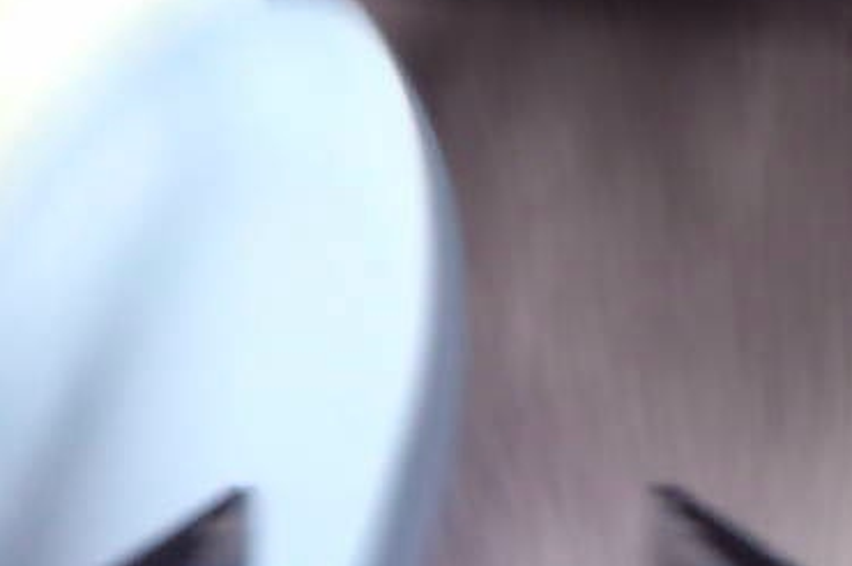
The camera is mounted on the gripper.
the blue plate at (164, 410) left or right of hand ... left
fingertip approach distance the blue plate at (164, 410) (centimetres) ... 11
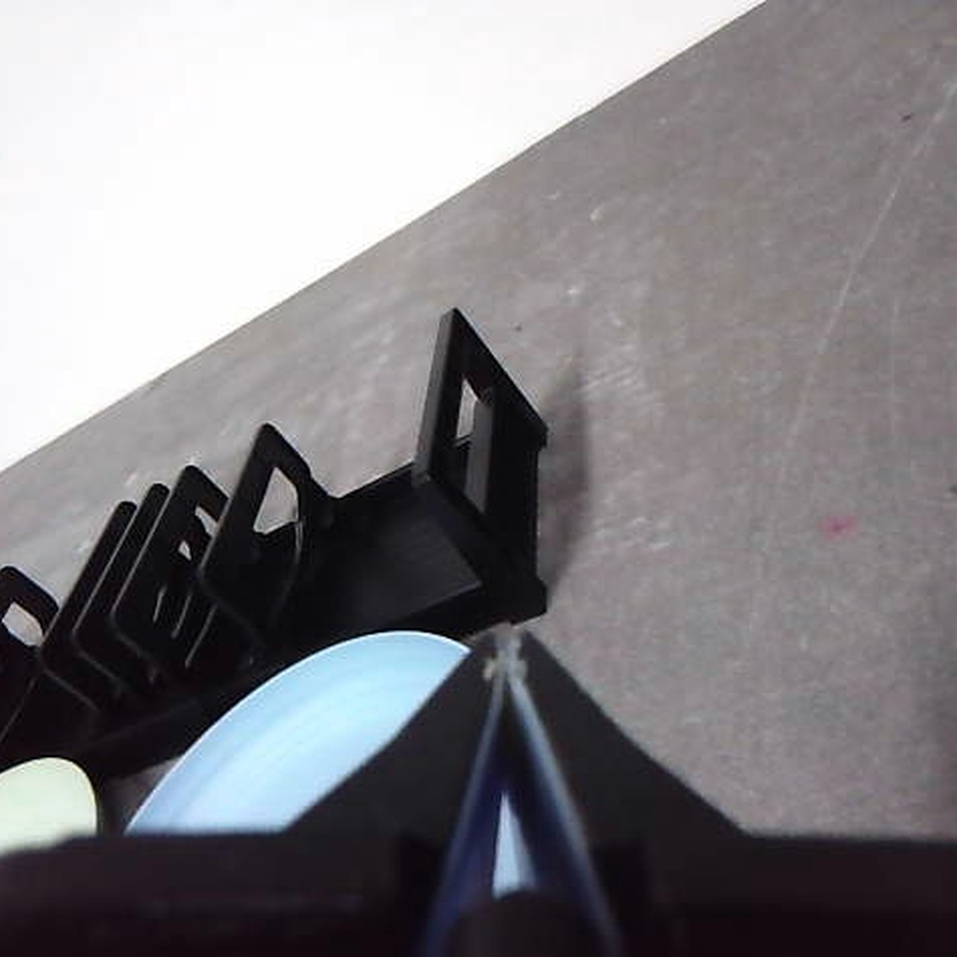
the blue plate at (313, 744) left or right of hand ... left
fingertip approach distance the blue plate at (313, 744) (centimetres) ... 17
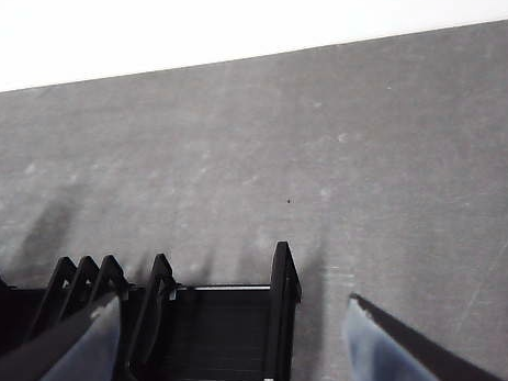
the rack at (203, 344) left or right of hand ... left
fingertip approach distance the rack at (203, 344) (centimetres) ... 25
